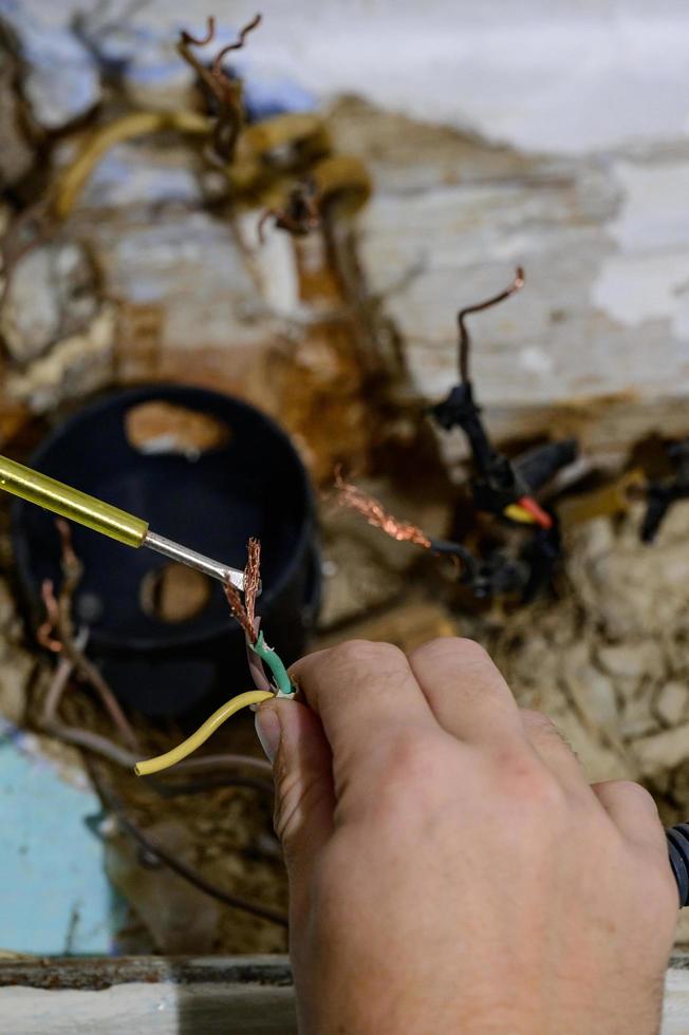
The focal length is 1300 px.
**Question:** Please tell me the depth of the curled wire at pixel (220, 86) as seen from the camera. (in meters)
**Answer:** That's 0.342 m.

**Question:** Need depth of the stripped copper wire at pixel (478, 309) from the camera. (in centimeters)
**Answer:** Around 29.9 cm.

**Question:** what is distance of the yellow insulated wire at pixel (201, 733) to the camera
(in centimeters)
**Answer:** 24.7 cm.

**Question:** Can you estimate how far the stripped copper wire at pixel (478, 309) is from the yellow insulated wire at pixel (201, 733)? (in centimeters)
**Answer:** Close to 11.8 cm.

